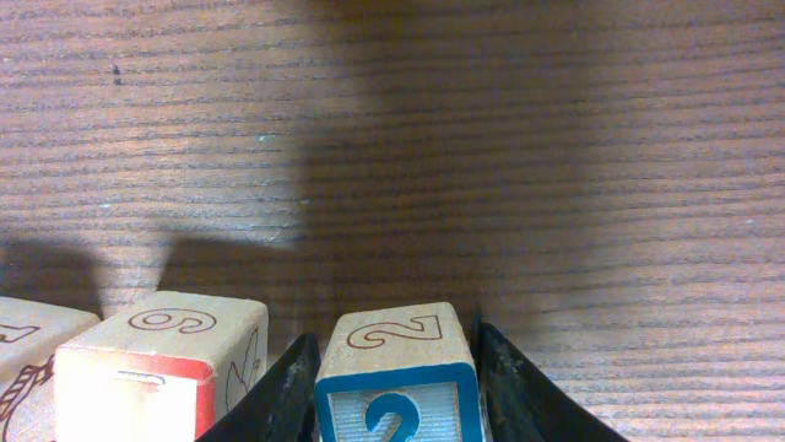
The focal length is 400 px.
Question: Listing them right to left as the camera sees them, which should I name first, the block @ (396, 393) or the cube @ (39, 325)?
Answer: The block.

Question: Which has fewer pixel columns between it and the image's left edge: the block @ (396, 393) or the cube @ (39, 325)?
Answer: The cube.

